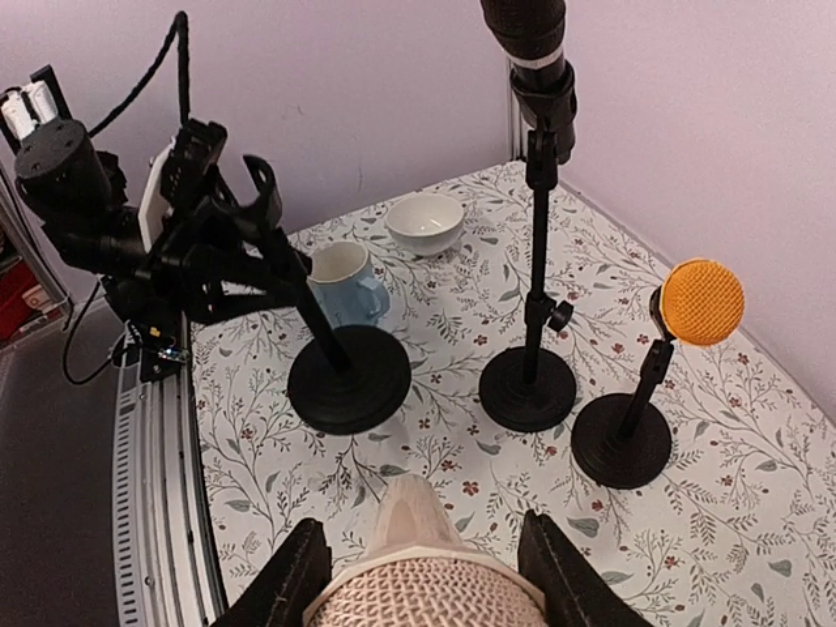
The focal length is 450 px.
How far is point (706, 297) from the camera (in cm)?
19.1
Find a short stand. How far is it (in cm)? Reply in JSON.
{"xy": [622, 443], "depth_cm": 41.0}
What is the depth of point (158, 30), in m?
0.53
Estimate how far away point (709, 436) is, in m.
0.41
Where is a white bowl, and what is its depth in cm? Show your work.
Location: (431, 212)
Edges: (385, 224), (463, 224)
Size in the image = 463 - 385 = 78 px
Physical size: about 11.9 cm
Depth = focal length * physical size / size in the image = 450 * 11.9 / 78 = 68.7 cm
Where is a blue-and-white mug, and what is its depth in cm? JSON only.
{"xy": [353, 297], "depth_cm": 52.1}
